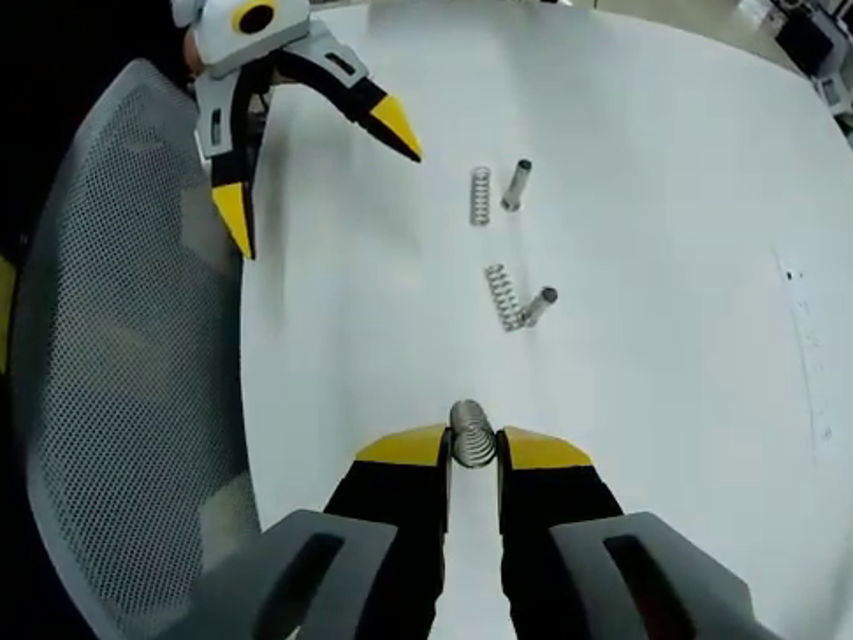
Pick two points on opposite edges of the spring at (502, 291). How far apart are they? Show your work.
Physical size: about 5.3 cm
Endpoints: (493, 264), (515, 329)
Size in pixels = sqrt((515 - 493)^2 + (329 - 264)^2) = 69 px
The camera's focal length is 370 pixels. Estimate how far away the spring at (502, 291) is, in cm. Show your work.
Distance from the camera = focal length * physical size / size in pixels = 370 * 5.3 / 69 = 28.4 cm
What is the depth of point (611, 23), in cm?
46.9
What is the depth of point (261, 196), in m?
0.300
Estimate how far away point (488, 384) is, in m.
0.262
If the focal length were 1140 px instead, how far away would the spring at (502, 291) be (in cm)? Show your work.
Distance from the camera = focal length * physical size / size in pixels = 1140 * 5.3 / 69 = 87.6 cm
